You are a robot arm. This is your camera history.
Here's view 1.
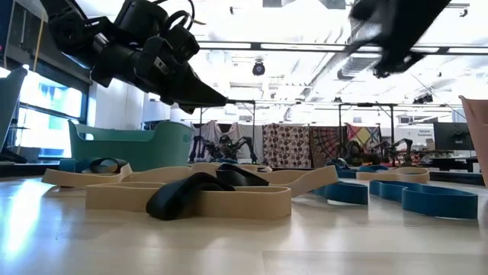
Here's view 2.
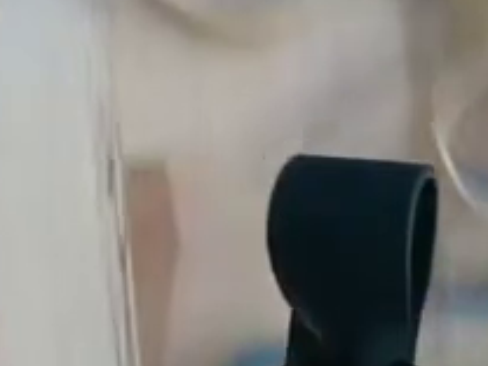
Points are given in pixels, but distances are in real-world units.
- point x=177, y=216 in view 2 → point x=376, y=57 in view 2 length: 7.0 centimetres
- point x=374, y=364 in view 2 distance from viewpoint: 9.2 centimetres
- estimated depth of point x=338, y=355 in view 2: 9.4 centimetres
